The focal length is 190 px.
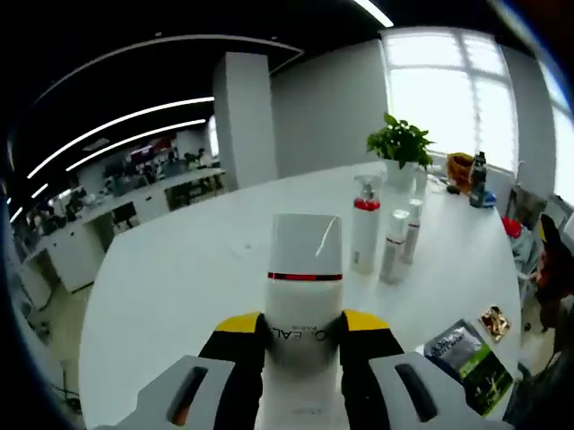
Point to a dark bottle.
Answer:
(479, 178)

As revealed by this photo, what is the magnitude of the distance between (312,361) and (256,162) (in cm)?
289.1

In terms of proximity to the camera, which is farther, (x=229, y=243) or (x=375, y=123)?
(x=375, y=123)

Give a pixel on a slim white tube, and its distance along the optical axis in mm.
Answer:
(392,245), 258 mm

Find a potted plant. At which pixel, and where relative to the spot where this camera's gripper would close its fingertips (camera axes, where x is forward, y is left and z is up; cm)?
[400, 143], offset (65.3, -51.8, 46.2)

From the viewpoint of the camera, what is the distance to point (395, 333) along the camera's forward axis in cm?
19.9

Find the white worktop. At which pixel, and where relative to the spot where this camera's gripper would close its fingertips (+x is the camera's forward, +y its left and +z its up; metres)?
(179, 278), offset (0.211, 0.243, -0.058)

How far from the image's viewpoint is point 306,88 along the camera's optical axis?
8.714ft

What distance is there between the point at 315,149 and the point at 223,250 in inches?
118.81

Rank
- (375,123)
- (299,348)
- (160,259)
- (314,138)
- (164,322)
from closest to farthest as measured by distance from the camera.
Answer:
(299,348)
(164,322)
(160,259)
(375,123)
(314,138)

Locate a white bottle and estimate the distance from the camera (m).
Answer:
(305, 296), 0.090 m

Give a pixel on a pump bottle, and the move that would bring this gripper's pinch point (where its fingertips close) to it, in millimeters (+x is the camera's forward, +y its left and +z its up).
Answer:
(366,225), offset (159, -112, 52)

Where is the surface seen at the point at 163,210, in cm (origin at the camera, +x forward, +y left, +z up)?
(174.7, 148.5, 18.6)

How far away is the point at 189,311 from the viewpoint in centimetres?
25.6

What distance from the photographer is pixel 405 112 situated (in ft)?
5.686

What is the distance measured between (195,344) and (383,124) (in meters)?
2.679

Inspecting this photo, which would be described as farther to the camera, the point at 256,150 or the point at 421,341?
the point at 256,150

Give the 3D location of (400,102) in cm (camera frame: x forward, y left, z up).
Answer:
(172.0, -128.7, 153.8)

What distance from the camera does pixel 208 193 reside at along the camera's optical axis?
2902mm

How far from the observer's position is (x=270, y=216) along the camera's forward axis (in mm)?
598

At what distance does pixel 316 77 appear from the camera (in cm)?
242.5

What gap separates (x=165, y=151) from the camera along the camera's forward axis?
3.566 metres

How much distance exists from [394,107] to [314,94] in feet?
4.637
